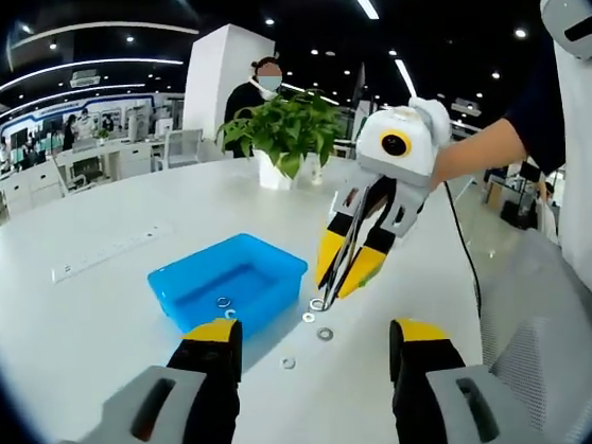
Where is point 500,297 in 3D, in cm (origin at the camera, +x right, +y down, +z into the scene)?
(33.7, 12.9, 24.1)

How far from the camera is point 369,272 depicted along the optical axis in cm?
16.3

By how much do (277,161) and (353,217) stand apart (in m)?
0.476

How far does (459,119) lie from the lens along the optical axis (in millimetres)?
4111

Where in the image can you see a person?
(248, 92)

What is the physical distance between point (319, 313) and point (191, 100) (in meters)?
3.803

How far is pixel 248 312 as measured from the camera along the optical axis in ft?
0.660

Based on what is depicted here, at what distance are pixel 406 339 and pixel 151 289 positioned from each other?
1.018ft

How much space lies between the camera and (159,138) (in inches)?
96.19

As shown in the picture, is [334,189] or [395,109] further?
[334,189]

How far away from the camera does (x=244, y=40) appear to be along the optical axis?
249.5cm

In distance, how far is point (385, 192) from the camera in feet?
0.736

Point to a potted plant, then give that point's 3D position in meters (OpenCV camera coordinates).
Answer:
(284, 137), at (-0.034, -0.241, 0.607)

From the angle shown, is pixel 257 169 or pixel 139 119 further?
pixel 139 119

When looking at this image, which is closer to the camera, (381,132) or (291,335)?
(381,132)

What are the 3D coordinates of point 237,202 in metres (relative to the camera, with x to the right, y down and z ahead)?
(-0.159, -0.051, 0.589)

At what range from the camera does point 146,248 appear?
34.2 centimetres

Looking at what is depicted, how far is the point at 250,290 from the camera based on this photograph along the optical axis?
0.291 meters

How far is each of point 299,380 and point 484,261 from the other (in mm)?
3033
